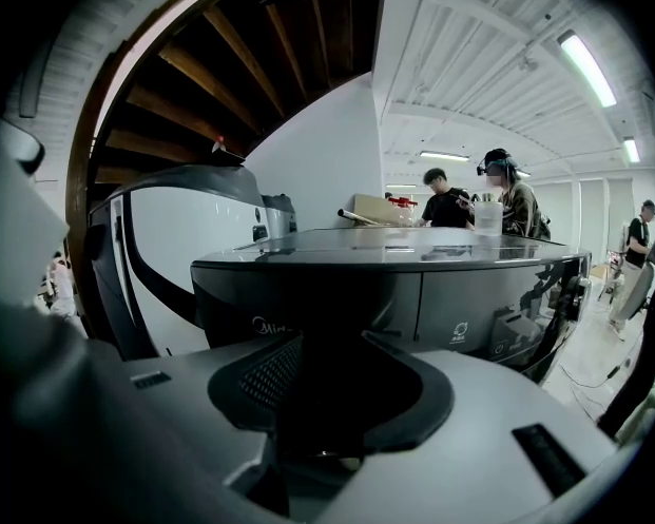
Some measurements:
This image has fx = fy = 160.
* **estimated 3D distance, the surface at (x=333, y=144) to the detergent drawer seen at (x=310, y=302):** 164 cm
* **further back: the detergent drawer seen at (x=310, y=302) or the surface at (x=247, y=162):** The surface at (x=247, y=162)
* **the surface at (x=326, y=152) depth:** 131 cm
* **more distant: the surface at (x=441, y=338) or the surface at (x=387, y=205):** The surface at (x=387, y=205)
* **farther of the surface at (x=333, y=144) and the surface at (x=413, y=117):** The surface at (x=413, y=117)
